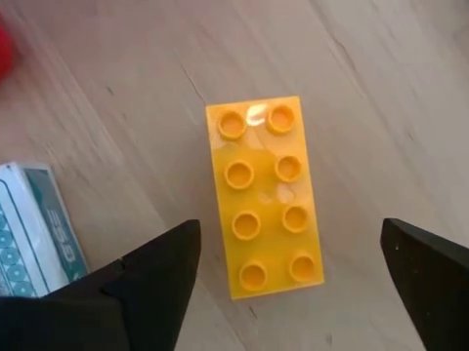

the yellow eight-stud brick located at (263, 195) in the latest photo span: 63 mm
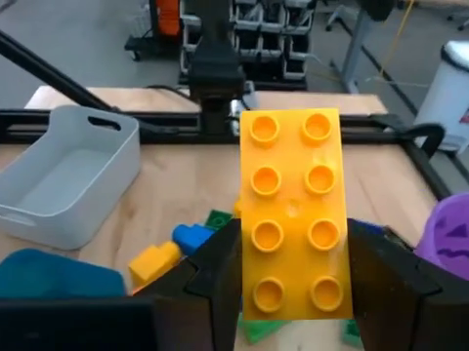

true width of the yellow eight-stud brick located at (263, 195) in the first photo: 31 mm
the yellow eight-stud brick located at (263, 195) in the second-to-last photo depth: 103 mm
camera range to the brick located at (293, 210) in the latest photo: 97 mm
